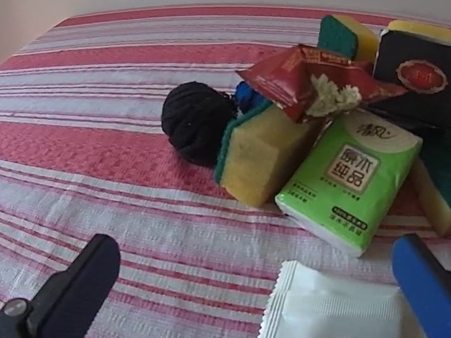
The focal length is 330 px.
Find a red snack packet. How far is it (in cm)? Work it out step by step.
Position in the image: (310, 82)
Endpoints: (312, 47), (332, 114)
Span in the image = sqrt((332 - 312)^2 + (114 - 47)^2) = 70 px
Actual span ≈ 3.4 cm
Distance = focal length * actual span / span in the image = 330 * 3.4 / 70 = 16.0 cm
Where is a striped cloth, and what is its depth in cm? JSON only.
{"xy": [56, 152], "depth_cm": 23.6}
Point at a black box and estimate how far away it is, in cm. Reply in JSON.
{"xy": [432, 70], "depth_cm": 16.0}
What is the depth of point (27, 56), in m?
0.426
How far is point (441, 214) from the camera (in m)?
0.155
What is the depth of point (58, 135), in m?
0.253
